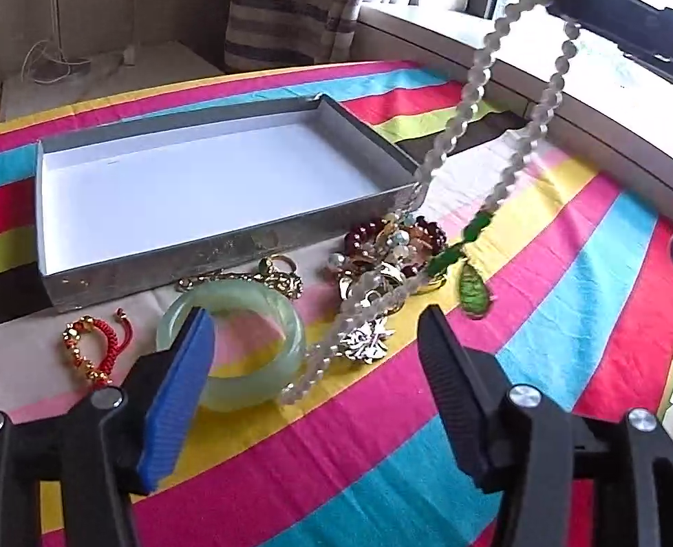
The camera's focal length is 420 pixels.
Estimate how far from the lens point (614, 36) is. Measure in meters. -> 0.111 meters
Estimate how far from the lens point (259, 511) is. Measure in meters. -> 0.168 meters
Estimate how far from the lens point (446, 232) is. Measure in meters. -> 0.331 meters
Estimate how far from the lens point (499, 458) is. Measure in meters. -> 0.071 meters
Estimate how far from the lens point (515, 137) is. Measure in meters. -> 0.490 meters
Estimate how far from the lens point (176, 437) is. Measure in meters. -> 0.085 meters
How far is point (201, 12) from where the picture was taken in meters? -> 0.989 meters
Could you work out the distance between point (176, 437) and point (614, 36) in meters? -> 0.183 meters
